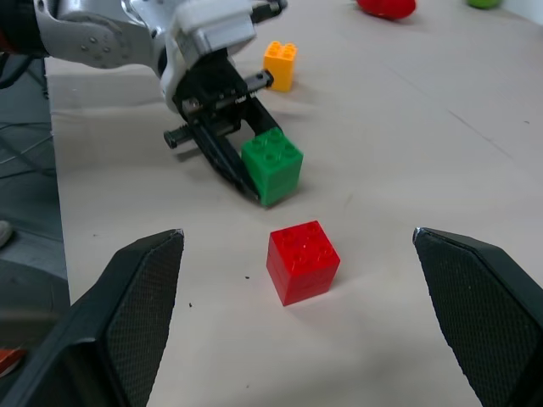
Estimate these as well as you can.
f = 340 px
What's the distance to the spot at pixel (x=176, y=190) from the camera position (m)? Somewhere near 0.251m.
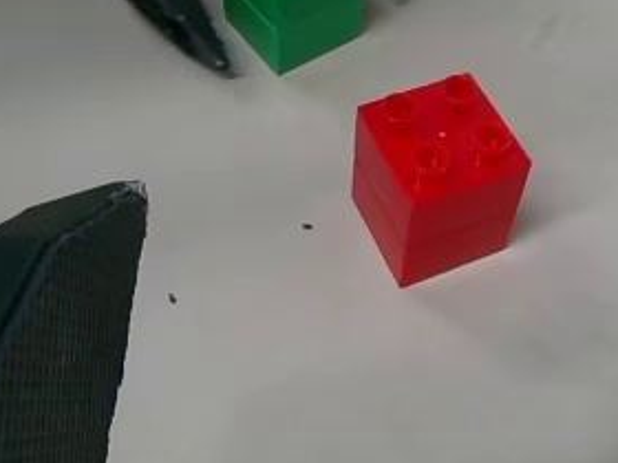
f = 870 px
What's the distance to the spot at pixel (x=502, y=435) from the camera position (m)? Somewhere near 0.189m.
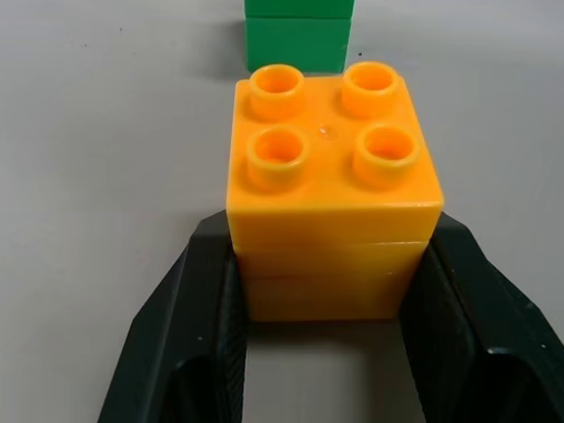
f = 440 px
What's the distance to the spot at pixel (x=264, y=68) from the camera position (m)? Somewhere near 0.081m.
